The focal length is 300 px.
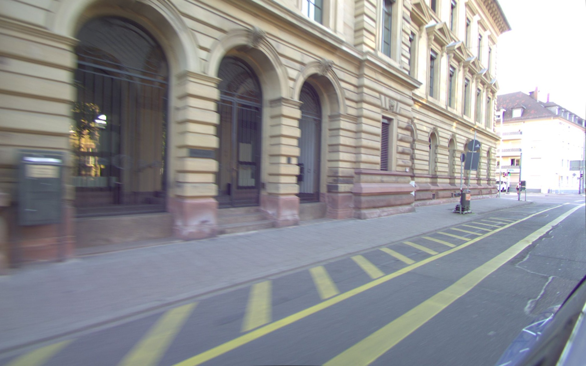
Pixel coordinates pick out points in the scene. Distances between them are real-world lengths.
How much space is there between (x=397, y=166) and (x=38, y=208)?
39.4ft

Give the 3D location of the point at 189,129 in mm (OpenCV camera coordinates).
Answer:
(-2187, -1059, 6662)

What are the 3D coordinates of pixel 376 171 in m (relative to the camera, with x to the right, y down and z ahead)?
(3.34, -0.30, 11.57)

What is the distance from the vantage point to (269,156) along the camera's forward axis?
8.94 meters

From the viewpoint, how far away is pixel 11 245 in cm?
463

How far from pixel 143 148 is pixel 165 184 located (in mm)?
2828

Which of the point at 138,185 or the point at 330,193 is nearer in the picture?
the point at 138,185

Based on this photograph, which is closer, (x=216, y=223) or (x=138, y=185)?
(x=216, y=223)

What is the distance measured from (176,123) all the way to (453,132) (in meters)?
19.4

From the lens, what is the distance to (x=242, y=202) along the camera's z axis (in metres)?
9.69

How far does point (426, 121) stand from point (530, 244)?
11144 mm

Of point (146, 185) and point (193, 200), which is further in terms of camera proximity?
point (146, 185)

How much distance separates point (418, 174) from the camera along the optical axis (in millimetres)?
16414

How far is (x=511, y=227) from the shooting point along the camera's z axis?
10.2m

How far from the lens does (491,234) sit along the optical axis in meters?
8.88

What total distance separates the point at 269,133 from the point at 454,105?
17.9 meters

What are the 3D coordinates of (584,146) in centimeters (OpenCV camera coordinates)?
(5183, -556, 5325)

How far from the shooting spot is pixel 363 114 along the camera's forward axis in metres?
11.1

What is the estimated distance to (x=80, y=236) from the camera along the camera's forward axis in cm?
560

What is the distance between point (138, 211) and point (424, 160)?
1531 cm

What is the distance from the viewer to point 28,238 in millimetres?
4775

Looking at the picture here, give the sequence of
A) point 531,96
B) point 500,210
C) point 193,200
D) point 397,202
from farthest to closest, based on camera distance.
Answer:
point 531,96 > point 500,210 > point 397,202 > point 193,200

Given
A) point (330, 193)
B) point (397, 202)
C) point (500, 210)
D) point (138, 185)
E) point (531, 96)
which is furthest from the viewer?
point (531, 96)
